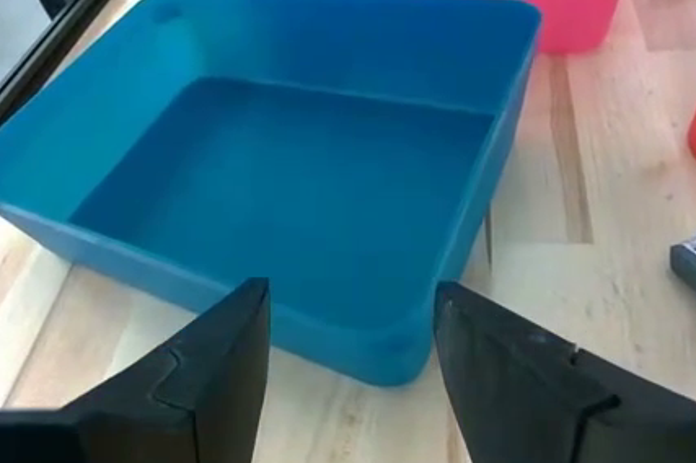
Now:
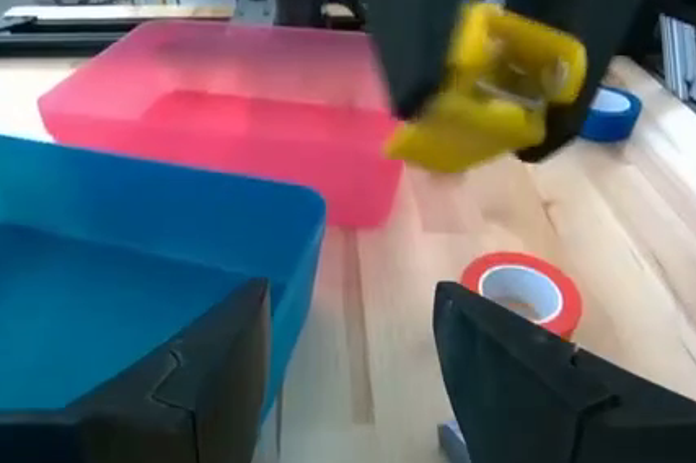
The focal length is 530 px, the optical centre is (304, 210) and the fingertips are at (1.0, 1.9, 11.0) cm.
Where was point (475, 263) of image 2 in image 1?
out of view
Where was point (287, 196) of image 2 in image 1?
[496, 14]
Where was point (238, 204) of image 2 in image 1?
[441, 30]
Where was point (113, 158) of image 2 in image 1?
out of view
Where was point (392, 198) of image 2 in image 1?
[612, 13]
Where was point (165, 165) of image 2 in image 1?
out of view
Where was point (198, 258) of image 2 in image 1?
[396, 94]
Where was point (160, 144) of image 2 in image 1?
out of view
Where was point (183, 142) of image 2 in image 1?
out of view
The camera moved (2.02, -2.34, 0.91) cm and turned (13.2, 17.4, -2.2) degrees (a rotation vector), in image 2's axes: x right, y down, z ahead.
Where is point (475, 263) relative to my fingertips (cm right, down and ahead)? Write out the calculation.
Match in image 1: out of view, so can't triangulate
Depth ≈ 29.5 cm
Right of the camera = (x - centre x) · depth / focal length = (475 - 304) · 29.5 / 530 = 9.5 cm
Down from the camera = (y - centre y) · depth / focal length = (263 - 210) · 29.5 / 530 = 3.0 cm
Offset = (right, down, depth) - fingertips = (9.5, 3.0, 29.5) - (1.0, 1.9, 11.0) = (8.5, 1.1, 18.5) cm
Between the fingers? no
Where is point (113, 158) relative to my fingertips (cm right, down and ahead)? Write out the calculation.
Match in image 1: out of view, so can't triangulate
Depth ≈ 29.9 cm
Right of the camera = (x - centre x) · depth / focal length = (113 - 304) · 29.9 / 530 = -10.8 cm
Down from the camera = (y - centre y) · depth / focal length = (158 - 210) · 29.9 / 530 = -2.9 cm
Offset = (right, down, depth) - fingertips = (-10.8, -2.9, 29.9) - (1.0, 1.9, 11.0) = (-11.8, -4.8, 18.9) cm
Between the fingers? no
